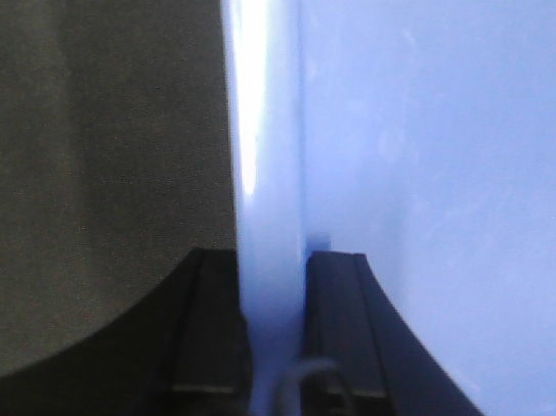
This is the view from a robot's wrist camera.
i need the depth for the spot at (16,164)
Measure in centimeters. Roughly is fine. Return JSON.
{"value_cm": 29}
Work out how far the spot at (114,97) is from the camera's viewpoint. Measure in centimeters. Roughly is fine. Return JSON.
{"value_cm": 31}
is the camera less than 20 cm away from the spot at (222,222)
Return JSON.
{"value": false}
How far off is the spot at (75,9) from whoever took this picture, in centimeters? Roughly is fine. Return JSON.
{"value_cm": 31}
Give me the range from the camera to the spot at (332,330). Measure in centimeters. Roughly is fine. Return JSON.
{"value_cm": 8}
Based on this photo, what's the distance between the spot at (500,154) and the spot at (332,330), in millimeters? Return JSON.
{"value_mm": 95}
